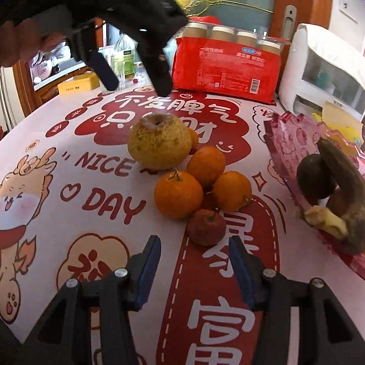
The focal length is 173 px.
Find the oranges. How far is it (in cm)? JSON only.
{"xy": [178, 195], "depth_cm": 14.4}
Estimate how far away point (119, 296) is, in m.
0.061
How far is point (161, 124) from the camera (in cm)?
16.4
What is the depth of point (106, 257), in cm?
13.3
